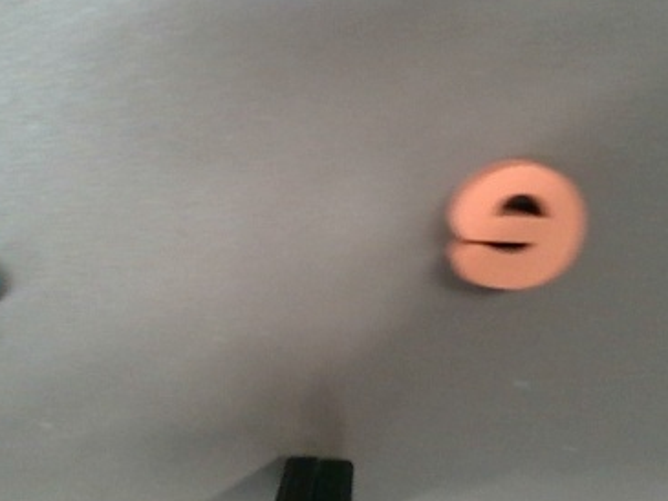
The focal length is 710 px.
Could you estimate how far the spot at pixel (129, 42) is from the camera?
0.133 meters
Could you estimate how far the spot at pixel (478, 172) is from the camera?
0.142 meters
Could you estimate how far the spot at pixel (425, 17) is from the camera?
0.133 meters
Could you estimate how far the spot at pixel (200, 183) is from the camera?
0.141 meters
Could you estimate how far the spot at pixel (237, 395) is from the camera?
0.156 meters
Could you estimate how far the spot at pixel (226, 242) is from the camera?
0.145 meters
